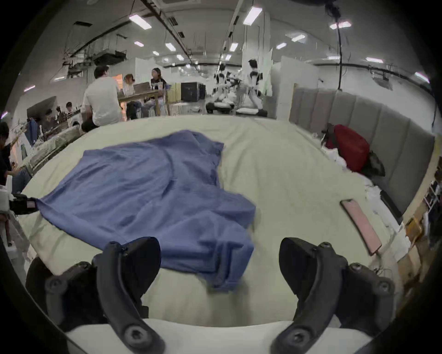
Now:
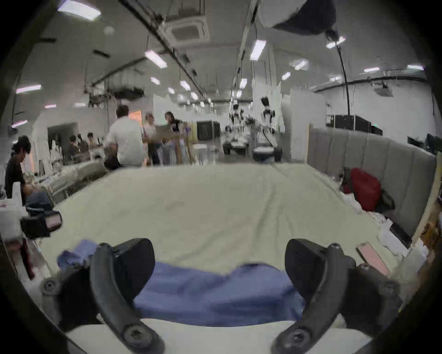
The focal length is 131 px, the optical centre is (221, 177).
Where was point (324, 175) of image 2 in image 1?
[306, 131]
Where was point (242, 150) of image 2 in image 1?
[225, 110]
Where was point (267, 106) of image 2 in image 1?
[255, 69]
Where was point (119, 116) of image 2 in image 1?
[96, 78]
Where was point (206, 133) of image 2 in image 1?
[191, 94]
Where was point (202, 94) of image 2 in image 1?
[189, 56]
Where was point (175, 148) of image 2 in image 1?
[154, 107]
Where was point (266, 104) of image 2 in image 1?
[254, 67]
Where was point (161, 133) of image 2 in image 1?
[139, 91]
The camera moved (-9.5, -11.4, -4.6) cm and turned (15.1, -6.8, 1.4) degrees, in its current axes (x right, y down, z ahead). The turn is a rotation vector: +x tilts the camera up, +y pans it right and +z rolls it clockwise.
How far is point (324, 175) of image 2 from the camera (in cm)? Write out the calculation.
Match in image 1: (306, 131)
Lens distortion: too large to triangulate
Depth ≈ 77.8 cm
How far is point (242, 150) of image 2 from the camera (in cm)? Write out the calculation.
Match in image 1: (225, 110)
Lens distortion: too large to triangulate
Depth ≈ 371.4 cm
